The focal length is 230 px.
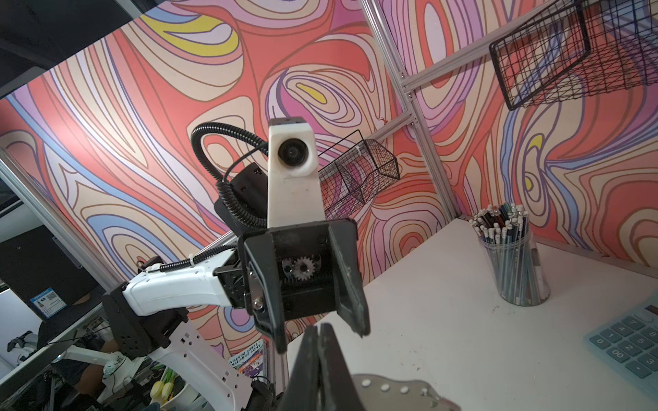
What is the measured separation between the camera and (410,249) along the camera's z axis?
33.65 inches

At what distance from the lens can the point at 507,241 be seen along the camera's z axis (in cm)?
41.8

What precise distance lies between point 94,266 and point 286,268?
0.738 m

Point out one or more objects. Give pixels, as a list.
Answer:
- calculator (630, 341)

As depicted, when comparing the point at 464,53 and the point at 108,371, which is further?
the point at 108,371

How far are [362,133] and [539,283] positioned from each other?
0.546 meters

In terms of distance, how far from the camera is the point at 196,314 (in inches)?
28.73

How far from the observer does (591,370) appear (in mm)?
346

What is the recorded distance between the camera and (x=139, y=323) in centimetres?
35.5

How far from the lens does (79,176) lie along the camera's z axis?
61.0cm

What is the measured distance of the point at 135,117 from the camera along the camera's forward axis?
61.4 centimetres

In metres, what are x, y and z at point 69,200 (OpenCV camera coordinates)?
(-0.665, -0.011, 0.614)

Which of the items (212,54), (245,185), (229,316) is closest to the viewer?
(245,185)

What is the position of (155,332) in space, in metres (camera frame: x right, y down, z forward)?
(-0.261, 0.191, 0.371)

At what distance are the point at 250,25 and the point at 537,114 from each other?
0.718m

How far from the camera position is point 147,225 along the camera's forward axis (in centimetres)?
66.1

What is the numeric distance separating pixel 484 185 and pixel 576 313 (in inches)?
13.80

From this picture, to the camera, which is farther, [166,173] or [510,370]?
[166,173]
